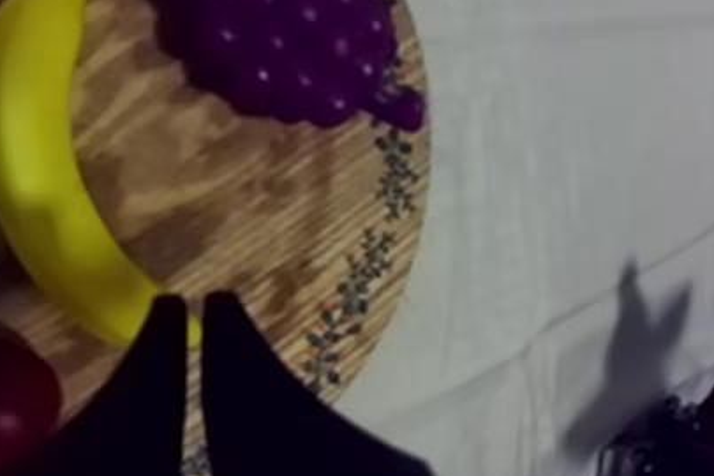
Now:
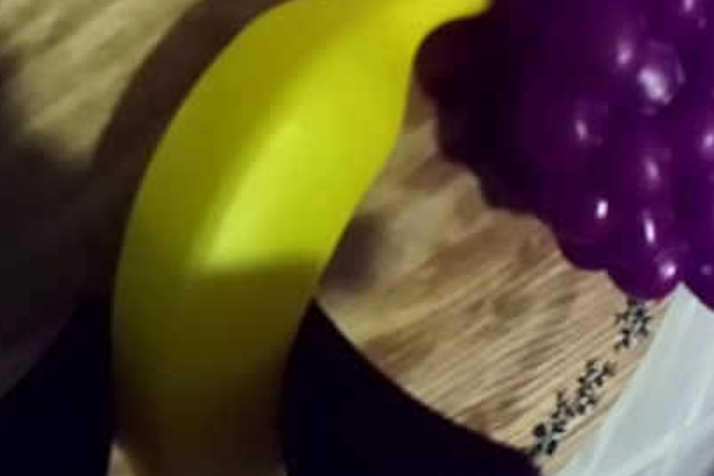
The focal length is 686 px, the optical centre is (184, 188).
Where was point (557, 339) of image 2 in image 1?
[328, 210]
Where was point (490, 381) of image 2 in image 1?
[285, 248]
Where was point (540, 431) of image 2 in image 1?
[343, 289]
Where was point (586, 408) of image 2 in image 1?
[381, 271]
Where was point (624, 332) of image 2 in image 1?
[390, 206]
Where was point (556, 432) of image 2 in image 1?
[360, 292]
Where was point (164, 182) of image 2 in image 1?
[10, 67]
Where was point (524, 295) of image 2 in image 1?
[287, 178]
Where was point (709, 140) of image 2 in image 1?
[304, 8]
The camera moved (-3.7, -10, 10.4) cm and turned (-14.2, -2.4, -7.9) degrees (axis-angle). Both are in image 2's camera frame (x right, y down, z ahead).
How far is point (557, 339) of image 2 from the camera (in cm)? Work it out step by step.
In image 1: (328, 210)
Lens distortion: too large to triangulate
Depth ≈ 18.4 cm
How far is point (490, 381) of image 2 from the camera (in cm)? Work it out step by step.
In image 1: (285, 248)
Lens distortion: too large to triangulate
Depth ≈ 18.6 cm
